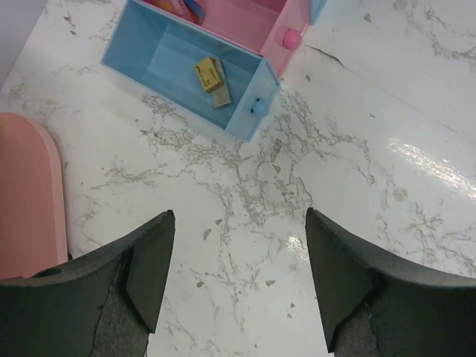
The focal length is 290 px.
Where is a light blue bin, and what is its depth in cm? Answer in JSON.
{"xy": [156, 48], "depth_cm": 36.5}
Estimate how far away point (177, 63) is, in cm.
35.7
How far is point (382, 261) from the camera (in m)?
0.081
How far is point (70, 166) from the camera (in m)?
0.402
